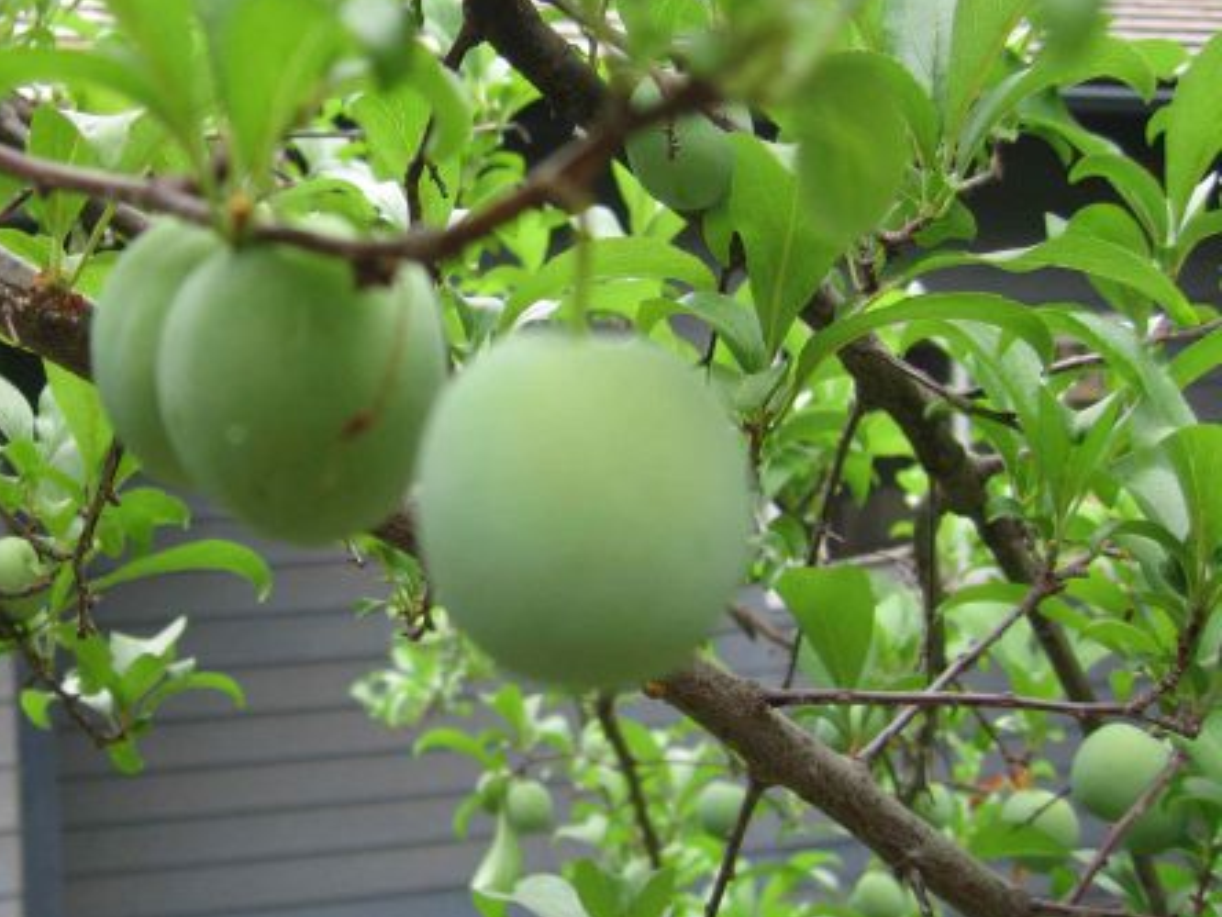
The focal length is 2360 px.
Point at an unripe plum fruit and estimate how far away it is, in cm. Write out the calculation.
Location: (582, 508)
Edges: (532, 334), (631, 684)
Apparent size = √((631 − 532)² + (684 − 334)²) = 364 px
True size ≈ 4.6 cm
Depth = focal length × true size / apparent size = 2360 × 4.6 / 364 = 29.8 cm
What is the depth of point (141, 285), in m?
0.33
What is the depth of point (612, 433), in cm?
29.6
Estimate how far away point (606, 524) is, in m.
0.29
